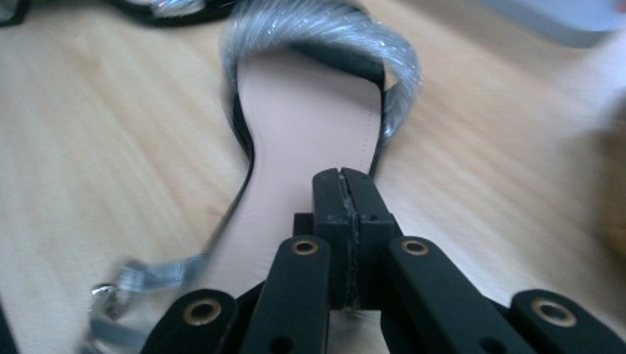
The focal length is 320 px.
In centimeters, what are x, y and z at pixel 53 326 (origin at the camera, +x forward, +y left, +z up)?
(14.2, 11.5, -6.7)

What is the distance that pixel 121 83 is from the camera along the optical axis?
20.3cm

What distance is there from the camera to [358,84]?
179mm

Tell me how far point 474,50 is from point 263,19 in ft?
0.424

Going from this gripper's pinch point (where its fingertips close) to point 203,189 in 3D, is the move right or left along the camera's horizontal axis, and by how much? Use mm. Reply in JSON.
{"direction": "left", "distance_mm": 66}

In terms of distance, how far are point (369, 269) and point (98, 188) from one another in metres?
0.160

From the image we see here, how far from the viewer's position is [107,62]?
0.698 ft

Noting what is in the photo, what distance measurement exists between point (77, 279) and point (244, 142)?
0.340 ft

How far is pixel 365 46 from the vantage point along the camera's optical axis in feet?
0.529

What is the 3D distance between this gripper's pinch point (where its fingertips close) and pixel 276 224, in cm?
4.2

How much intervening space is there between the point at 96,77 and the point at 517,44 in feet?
0.878

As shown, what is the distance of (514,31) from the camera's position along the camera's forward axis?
20.1 cm

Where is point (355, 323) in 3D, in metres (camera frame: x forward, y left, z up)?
(0.122, -0.016, -0.056)

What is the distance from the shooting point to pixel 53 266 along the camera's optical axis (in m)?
0.154

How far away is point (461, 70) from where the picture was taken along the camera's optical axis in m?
0.191

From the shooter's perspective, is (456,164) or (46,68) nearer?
(456,164)

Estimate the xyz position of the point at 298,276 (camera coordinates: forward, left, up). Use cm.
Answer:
(6.2, 0.3, -1.9)

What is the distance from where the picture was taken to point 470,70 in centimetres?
19.0

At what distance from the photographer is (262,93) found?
0.179 metres

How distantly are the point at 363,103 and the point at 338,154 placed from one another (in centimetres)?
3.3

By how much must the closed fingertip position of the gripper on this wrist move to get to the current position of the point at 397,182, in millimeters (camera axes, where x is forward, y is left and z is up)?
(50, -34, 4)

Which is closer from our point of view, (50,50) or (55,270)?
(55,270)

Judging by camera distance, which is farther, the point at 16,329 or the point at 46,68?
the point at 46,68

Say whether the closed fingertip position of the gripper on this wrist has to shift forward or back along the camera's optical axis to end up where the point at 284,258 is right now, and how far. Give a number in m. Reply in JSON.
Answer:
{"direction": "back", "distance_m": 0.044}

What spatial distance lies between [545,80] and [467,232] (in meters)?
0.108
